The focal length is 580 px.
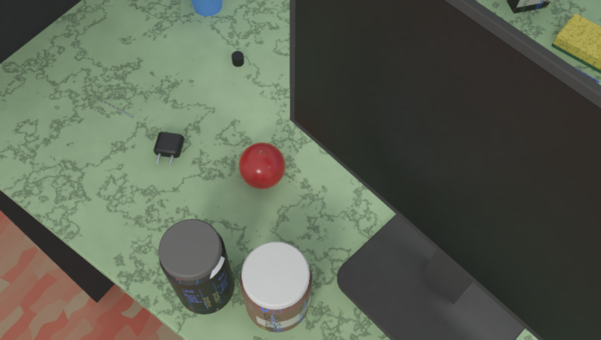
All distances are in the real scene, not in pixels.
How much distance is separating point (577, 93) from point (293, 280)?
38.2cm

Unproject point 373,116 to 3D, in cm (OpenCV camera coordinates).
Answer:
(7.4, -5.4, 58.5)

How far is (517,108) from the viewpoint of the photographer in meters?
0.423

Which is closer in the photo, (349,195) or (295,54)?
(295,54)

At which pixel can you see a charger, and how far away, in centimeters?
(169, 146), 85.1 centimeters

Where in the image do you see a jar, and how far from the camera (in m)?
(197, 265), 0.629 m

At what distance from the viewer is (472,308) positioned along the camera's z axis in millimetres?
750

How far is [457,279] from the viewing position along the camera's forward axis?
0.698m

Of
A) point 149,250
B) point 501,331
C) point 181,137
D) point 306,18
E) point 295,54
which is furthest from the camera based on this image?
point 181,137

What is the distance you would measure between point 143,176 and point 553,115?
1.981 ft

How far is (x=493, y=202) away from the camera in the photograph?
0.521m

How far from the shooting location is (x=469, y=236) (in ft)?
1.940

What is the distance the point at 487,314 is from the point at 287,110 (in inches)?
16.25

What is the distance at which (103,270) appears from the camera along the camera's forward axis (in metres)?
0.779

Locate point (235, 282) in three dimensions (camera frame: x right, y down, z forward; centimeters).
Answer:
(-8.6, 14.9, 77.3)

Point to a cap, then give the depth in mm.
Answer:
[237, 59], 934 mm

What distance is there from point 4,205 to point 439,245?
87.9 cm

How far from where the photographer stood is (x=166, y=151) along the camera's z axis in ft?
2.782

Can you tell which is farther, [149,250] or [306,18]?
[149,250]

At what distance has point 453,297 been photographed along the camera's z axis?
0.739 metres
